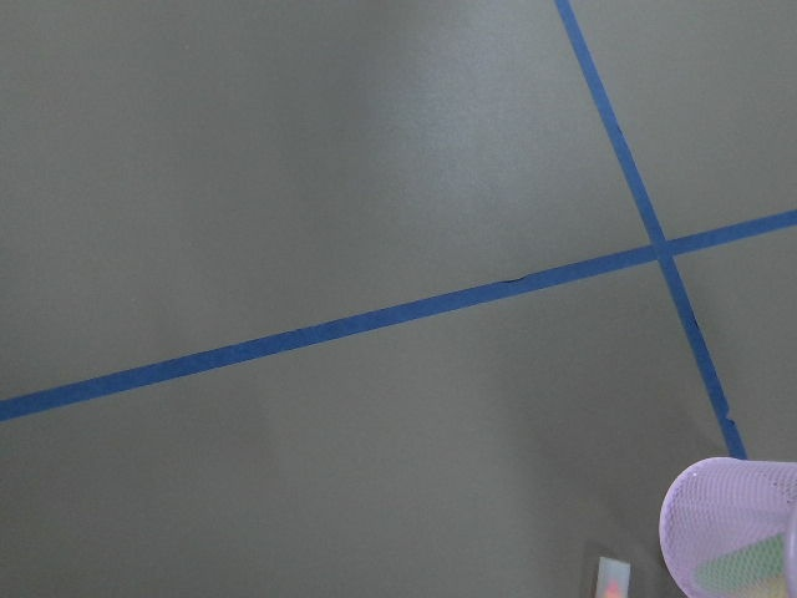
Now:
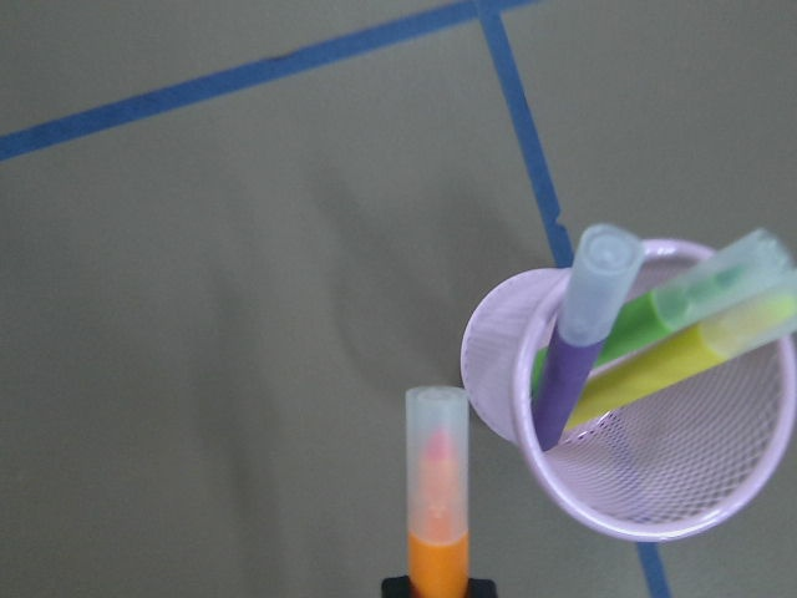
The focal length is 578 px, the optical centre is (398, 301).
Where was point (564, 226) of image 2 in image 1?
[734, 420]
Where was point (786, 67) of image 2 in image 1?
out of view
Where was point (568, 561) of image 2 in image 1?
out of view
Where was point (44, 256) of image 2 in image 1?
[326, 427]
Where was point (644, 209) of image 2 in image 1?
[793, 410]
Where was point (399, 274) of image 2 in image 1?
[606, 456]
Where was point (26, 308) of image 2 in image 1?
[308, 471]
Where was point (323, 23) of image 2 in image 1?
[544, 257]
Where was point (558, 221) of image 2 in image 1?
[728, 416]
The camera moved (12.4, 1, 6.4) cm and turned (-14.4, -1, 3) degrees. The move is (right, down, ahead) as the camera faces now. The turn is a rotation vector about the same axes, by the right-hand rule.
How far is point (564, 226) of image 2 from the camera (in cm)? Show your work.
Match in image 1: (734, 420)
Lens distortion: small
With the camera's turn undone = (734, 420) rotated by (14.4, 1, -3) degrees = (744, 256)
Shift in x = 744 − 564 = 180 px
Pixels from centre = 744 − 398 = 346 px
Depth = (focal length × move right − pixels from centre × move ahead) ÷ shift = (578 × 12.4 − 346 × 6.4) ÷ 180 = (7167.2 − 2214.4) ÷ 180 = 4952.8 ÷ 180 = 27.5 cm
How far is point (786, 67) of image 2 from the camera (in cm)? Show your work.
Match in image 1: out of view, so can't triangulate
Depth by eye ≈ 28.4 cm
